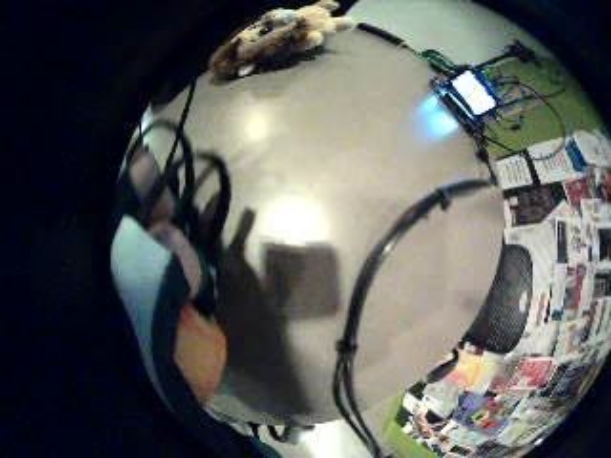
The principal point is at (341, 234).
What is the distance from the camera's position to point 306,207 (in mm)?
67

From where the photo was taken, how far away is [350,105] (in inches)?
3.31

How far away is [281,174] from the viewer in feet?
0.21

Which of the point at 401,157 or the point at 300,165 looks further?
the point at 401,157

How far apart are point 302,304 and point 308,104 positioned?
122 millimetres

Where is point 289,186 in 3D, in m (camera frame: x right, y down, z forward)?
(-0.025, -0.023, 0.064)

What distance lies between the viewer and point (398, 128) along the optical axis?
9.8 centimetres

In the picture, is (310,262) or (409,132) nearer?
(310,262)

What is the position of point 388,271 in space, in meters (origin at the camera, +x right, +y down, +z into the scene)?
(0.026, 0.021, 0.078)

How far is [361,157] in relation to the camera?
0.262 feet

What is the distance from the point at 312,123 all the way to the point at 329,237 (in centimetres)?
7.1

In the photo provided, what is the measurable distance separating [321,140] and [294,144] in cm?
1.5

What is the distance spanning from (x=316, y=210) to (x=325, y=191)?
11 millimetres

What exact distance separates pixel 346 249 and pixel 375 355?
2.78 inches

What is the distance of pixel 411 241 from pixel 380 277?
31 mm

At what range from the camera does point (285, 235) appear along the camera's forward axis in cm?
6.3

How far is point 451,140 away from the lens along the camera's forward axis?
127 millimetres

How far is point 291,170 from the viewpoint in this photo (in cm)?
6.5

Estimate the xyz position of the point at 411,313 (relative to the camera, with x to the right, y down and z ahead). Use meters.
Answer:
(0.045, 0.052, 0.080)

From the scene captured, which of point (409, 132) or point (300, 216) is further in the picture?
point (409, 132)

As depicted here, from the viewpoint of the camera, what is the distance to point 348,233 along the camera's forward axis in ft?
0.23
